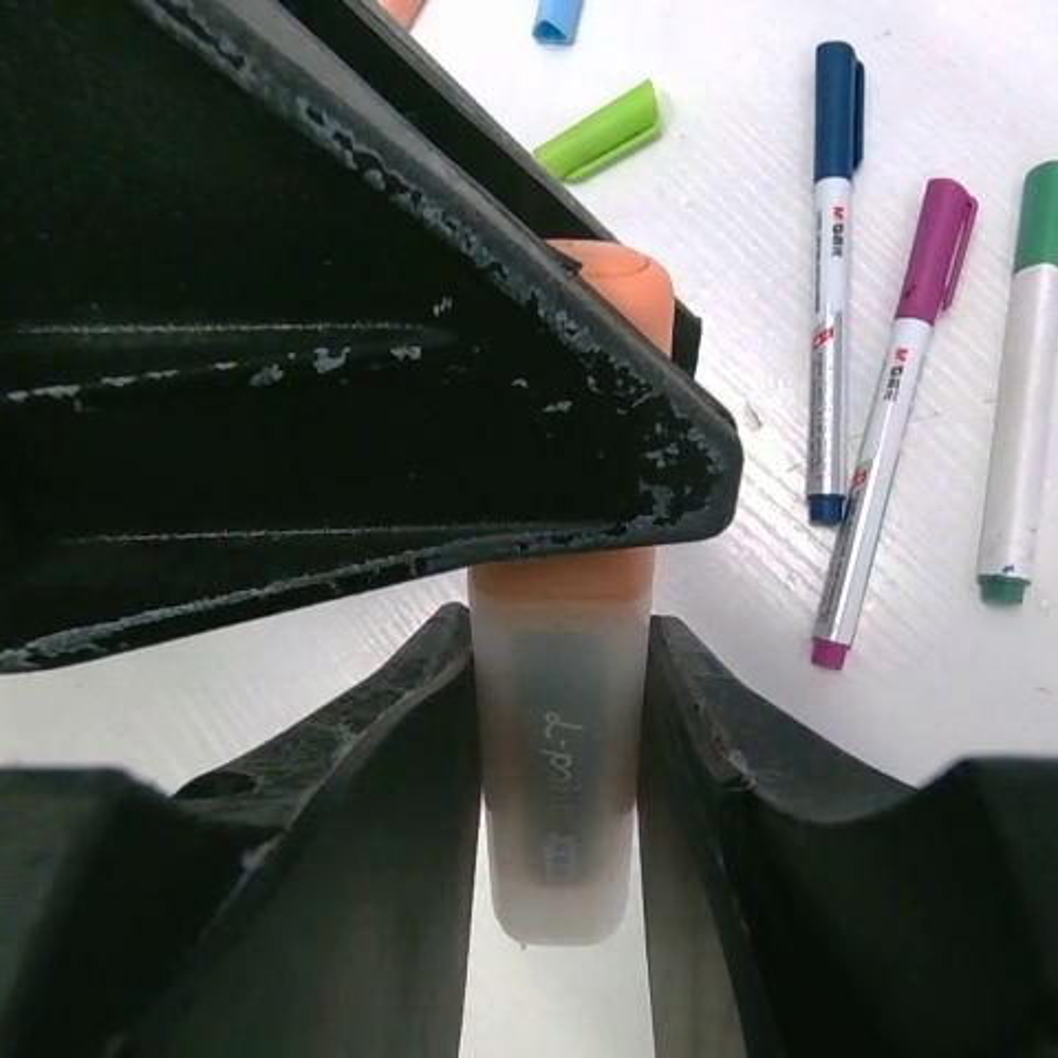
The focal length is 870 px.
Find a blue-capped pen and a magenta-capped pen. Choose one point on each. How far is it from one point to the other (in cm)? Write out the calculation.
Blue-capped pen: at (838, 71), depth ≈ 24.9 cm
Magenta-capped pen: at (946, 214), depth ≈ 23.8 cm
Difference in the image plane ≈ 5.3 cm
Depth difference = 24.9 - 23.8 = 1.1 cm
Total distance = √(difference in the image plane² + depth difference²) = √(5.3² + 1.1²) = 5.4 cm
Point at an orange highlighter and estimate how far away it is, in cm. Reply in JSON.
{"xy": [560, 627], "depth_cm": 11.4}
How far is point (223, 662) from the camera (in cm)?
28.1
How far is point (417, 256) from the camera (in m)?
0.071
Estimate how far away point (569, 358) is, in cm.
7.8
